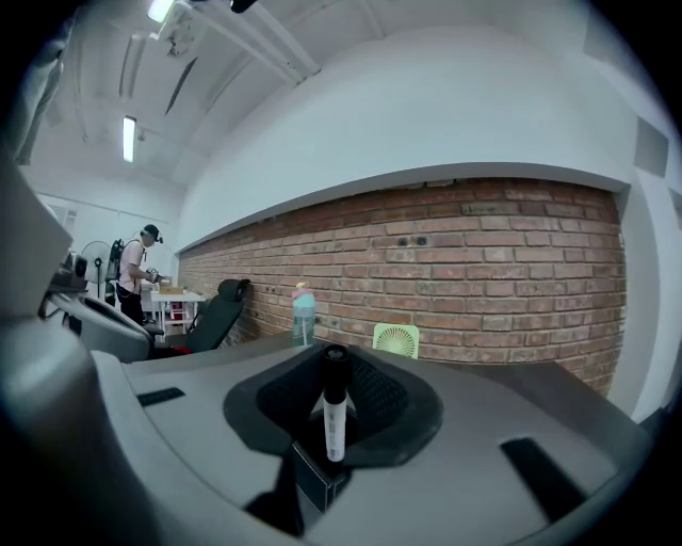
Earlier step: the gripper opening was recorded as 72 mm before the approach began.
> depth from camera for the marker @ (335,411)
Around 99 mm.
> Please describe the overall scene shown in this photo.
The photo is a wide-angle view of an indoor room with a white upper wall, a red brick lower section and ceiling lights. A grey surface fills the foreground, with a bottle and a pale green fan-like object near the wall. On the left, a person wearing a cap and a backpack-like device stands at a white table, near a standing fan and a dark chair.
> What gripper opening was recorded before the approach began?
The recorded gripper opening was 72 mm.
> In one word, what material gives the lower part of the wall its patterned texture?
Brick
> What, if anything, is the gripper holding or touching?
The gripper appears to be holding a white marker with a black cap.
